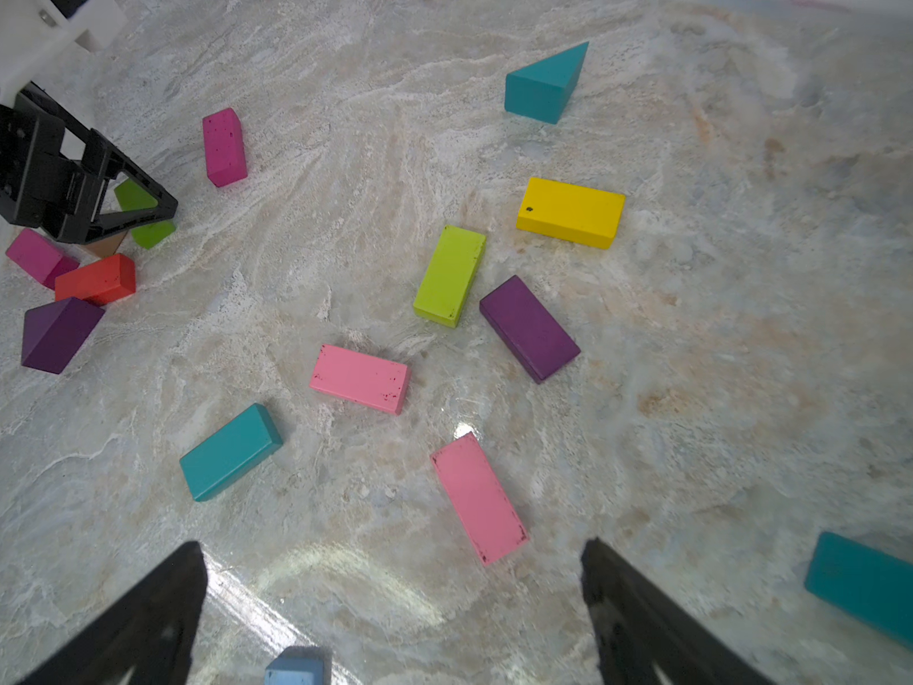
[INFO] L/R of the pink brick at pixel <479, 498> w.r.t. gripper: right
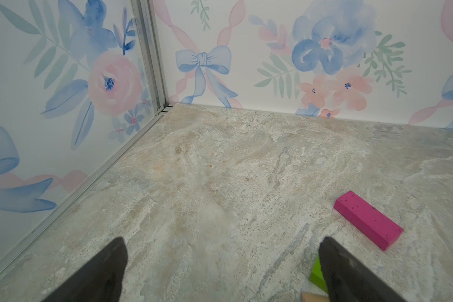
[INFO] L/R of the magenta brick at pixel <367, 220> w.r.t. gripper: right
